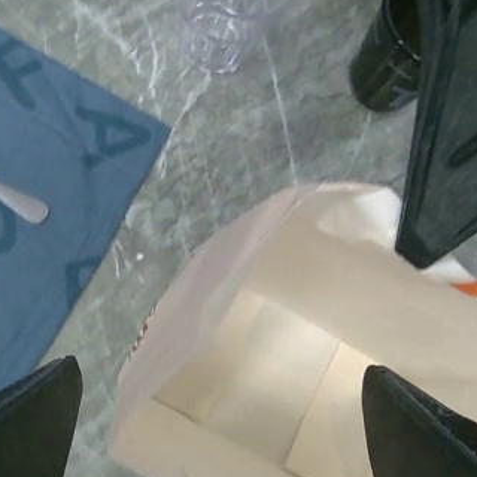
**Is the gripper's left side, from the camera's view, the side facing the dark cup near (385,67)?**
No

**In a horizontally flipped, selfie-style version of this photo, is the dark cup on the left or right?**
Left

